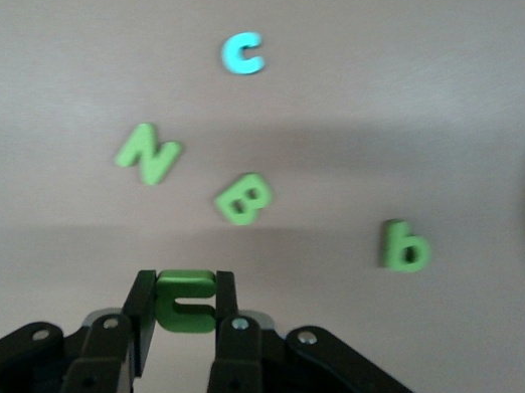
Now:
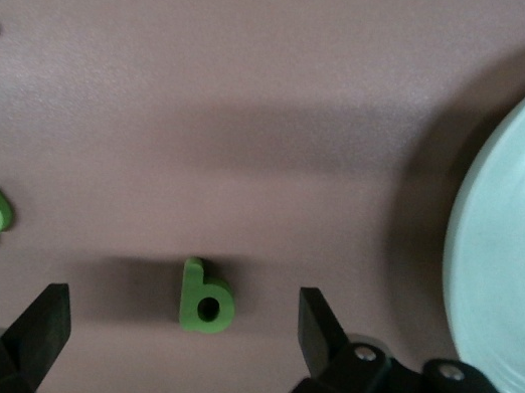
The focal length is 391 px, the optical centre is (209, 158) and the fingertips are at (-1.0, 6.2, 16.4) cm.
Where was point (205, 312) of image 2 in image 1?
[407, 257]
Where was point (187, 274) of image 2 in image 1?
[393, 231]
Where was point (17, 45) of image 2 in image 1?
[280, 76]
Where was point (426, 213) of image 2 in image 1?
out of view
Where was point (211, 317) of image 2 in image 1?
[412, 260]
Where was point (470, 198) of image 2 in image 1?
out of view
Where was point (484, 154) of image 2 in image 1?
out of view
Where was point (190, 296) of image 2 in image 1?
[396, 245]
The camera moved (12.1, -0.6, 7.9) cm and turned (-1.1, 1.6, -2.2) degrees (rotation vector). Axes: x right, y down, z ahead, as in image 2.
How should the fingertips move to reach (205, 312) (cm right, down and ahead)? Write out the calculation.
Same point in image 1: (407, 257)
Lens distortion: small
With the camera's turn undone = (407, 257) rotated by (1.1, -1.6, 2.2) degrees = (389, 255)
Shift in x = 389 - 205 = 184 px
Pixels from centre = 389 - 209 = 180 px
Depth = (focal length * move right - pixels from centre * move ahead) / shift = (391 * 12.1 - 180 * 7.9) / 184 = (4731.1 - 1422) / 184 = 3309.1 / 184 = 18.0 cm
Right of the camera = (x - centre x) * depth / focal length = (205 - 209) * 18.0 / 391 = -0.2 cm
Down from the camera = (y - centre y) * depth / focal length = (312 - 158) * 18.0 / 391 = 7.1 cm
From the fingertips = (right, down, depth) - fingertips = (-0.2, 7.1, 18.0) - (-1.0, 6.2, 16.4) = (0.8, 0.9, 1.6) cm
Between the fingers? maybe
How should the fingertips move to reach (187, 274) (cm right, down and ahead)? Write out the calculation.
Same point in image 1: (393, 231)
Lens distortion: small
With the camera's turn undone = (393, 231) rotated by (1.1, -1.6, 2.2) degrees = (376, 229)
Shift in x = 376 - 187 = 189 px
Pixels from centre = 376 - 209 = 167 px
Depth = (focal length * move right - pixels from centre * move ahead) / shift = (391 * 12.1 - 167 * 7.9) / 189 = (4731.1 - 1319.3) / 189 = 3411.8 / 189 = 18.1 cm
Right of the camera = (x - centre x) * depth / focal length = (187 - 209) * 18.1 / 391 = -1.0 cm
Down from the camera = (y - centre y) * depth / focal length = (274 - 158) * 18.1 / 391 = 5.4 cm
From the fingertips = (right, down, depth) - fingertips = (-1.0, 5.4, 18.1) - (-1.0, 6.2, 16.4) = (0.0, -0.8, 1.7) cm
Between the fingers? no
